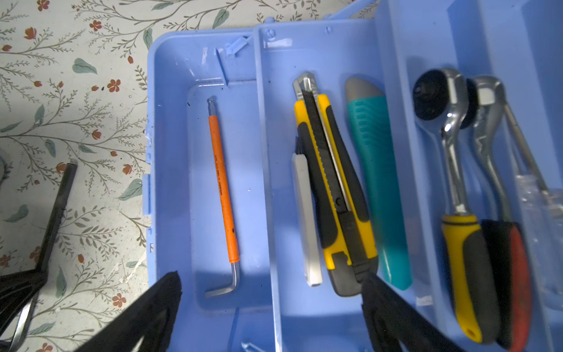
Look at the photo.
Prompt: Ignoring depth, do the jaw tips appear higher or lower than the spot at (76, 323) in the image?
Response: higher

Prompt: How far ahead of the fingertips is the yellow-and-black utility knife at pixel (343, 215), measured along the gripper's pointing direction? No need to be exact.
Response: roughly 5 centimetres

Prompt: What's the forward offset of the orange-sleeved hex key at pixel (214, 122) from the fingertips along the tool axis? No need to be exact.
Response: roughly 17 centimetres

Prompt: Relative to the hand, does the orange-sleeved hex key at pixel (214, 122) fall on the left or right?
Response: left

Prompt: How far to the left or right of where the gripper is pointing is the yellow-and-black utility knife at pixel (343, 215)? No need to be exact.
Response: right 5 centimetres

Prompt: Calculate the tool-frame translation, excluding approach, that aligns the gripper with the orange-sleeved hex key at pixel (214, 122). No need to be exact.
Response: left 6 centimetres / up 3 centimetres

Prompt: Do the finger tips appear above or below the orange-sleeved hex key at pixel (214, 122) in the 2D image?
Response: below

